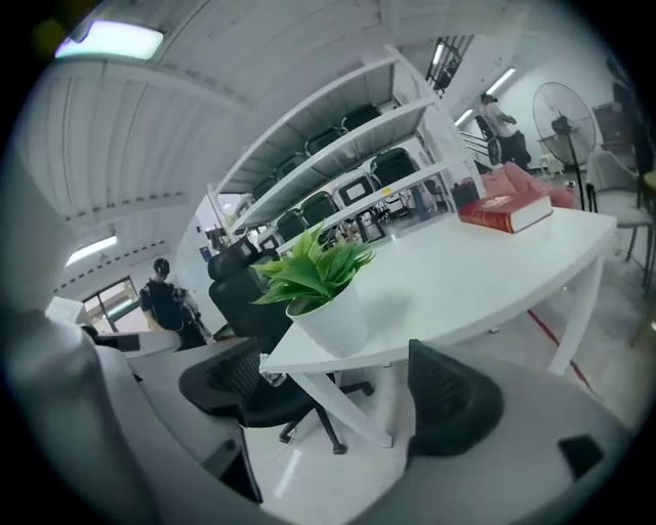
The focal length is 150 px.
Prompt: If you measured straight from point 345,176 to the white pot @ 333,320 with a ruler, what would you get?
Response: roughly 114.5 cm

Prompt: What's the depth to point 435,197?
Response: roughly 323.2 cm

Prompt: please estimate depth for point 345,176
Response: roughly 108.0 cm

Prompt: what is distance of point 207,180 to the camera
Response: roughly 222.8 cm

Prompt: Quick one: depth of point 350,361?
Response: roughly 21.7 cm

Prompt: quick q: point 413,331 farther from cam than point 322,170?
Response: no

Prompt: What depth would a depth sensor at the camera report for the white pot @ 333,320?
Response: roughly 20.5 cm

